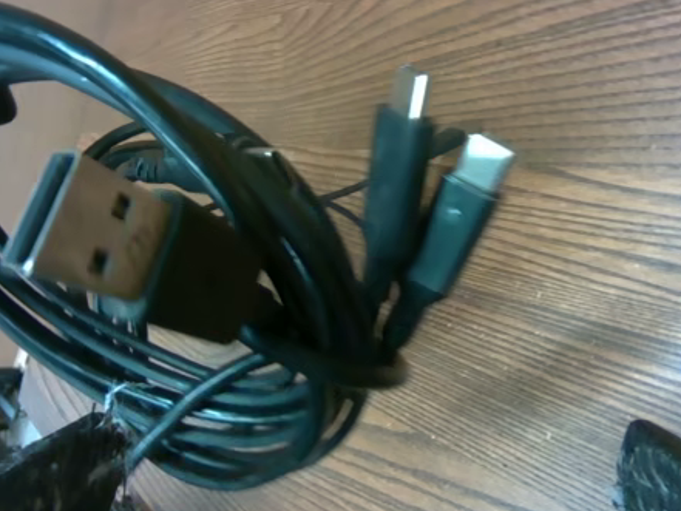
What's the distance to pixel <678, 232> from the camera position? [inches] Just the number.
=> 8.2
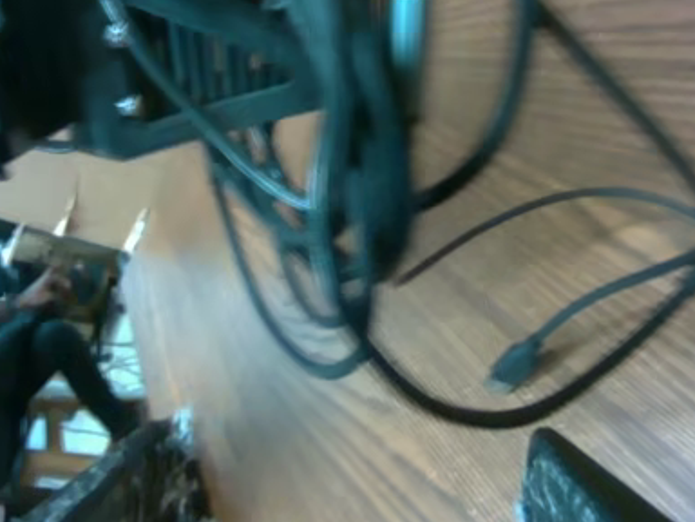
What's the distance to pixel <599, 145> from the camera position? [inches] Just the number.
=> 11.1
